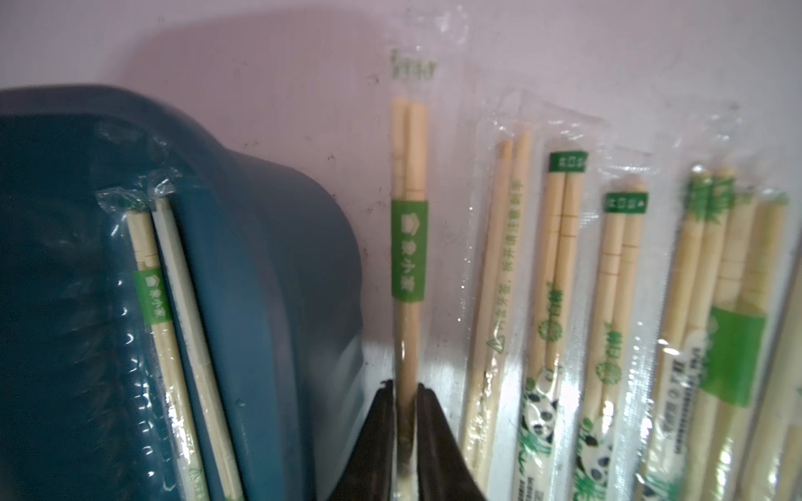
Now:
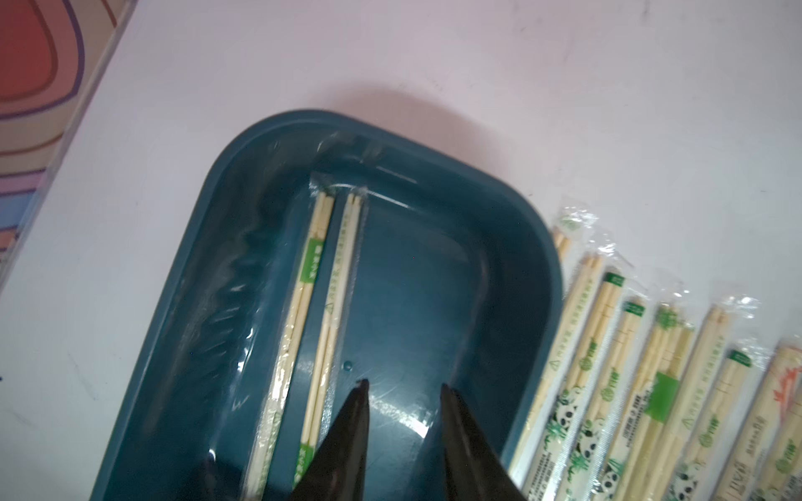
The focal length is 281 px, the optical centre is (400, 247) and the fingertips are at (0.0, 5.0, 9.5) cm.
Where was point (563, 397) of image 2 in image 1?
[529, 390]
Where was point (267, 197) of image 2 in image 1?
[57, 251]
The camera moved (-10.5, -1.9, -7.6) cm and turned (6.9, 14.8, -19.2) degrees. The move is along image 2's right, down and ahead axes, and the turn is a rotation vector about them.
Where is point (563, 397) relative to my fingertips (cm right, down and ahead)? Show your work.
Match in image 1: (529, 390)
Lens distortion: small
Without the rotation = (529, 390) rotated by (-6.9, -14.8, 19.2) degrees = (398, 449)
Parallax in x = 398 - 563 = -165 px
Pixels from centre = 398 - 400 = -2 px
Depth = (focal length × move right - pixels from centre × move ahead) / parallax = (281 × (-10.5) - (-2) × (-7.6)) / (-165) = (-2950.5 - 15.2) / (-165) = -2965.7 / (-165) = 18.0 cm
Right of the camera ≈ 10.5 cm
Down from the camera ≈ 9.0 cm
From the fingertips = (right, down, depth) - fingertips = (10.5, 9.0, 18.0) - (0.0, 5.0, 9.5) = (10.5, 4.0, 8.5) cm
Between the fingers? no
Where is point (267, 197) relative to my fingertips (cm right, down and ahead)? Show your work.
Match in image 1: (57, 251)
Lens distortion: small
Without the rotation = (57, 251) rotated by (-6.9, -14.8, 19.2) degrees = (-176, 111)
Parallax in x = -176 - 267 = -443 px
Pixels from centre = -176 - 400 = -576 px
Depth = (focal length × move right - pixels from centre × move ahead) / parallax = (281 × (-10.5) - (-576) × (-7.6)) / (-443) = (-2950.5 - 4377.6) / (-443) = -7328.1 / (-443) = 16.5 cm
Right of the camera ≈ -7.9 cm
Down from the camera ≈ -2.7 cm
From the fingertips = (right, down, depth) - fingertips = (-7.9, -2.7, 16.5) - (0.0, 5.0, 9.5) = (-7.9, -7.7, 7.0) cm
Between the fingers? no
